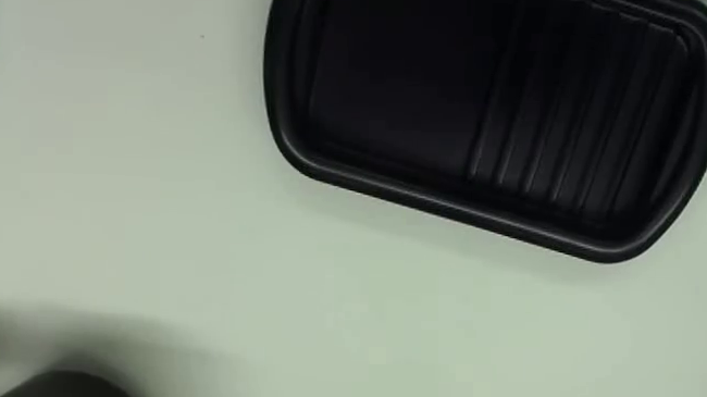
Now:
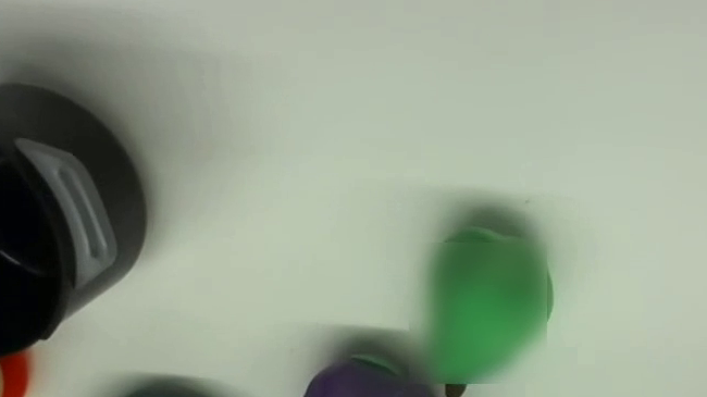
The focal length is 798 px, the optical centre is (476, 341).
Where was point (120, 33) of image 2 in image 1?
[152, 336]
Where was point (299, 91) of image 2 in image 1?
[279, 381]
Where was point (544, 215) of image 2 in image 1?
out of view
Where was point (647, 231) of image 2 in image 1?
out of view
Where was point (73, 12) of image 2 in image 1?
[119, 321]
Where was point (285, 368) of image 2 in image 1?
out of view
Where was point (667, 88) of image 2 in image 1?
out of view
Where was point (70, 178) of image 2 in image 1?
out of view
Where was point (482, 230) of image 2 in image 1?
out of view
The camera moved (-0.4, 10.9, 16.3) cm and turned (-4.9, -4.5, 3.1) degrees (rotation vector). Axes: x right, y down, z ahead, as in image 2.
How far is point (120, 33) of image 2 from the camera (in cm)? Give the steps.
Same point in image 1: (152, 336)
Lens distortion: small
Without the rotation = (152, 336) rotated by (4.9, 4.5, -3.1) degrees = (220, 284)
Disparity in y = 284 − 33 = 251 px
Pixels from centre = 284 − 341 = -57 px
Depth = (focal length × move down − pixels from centre × move ahead) / disparity = (798 × 10.9 − (-57) × 16.3) / 251 = (8698.2 − (-929.1)) / 251 = 9627.3 / 251 = 38.4 cm
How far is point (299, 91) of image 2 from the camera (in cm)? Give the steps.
Same point in image 1: (279, 381)
Lens distortion: small
Without the rotation = (279, 381) rotated by (4.9, 4.5, -3.1) degrees = (345, 321)
Disparity in y = 321 − 91 = 230 px
Pixels from centre = 321 − 341 = -20 px
Depth = (focal length × move down − pixels from centre × move ahead) / disparity = (798 × 10.9 − (-20) × 16.3) / 230 = (8698.2 − (-326)) / 230 = 9024.2 / 230 = 39.2 cm
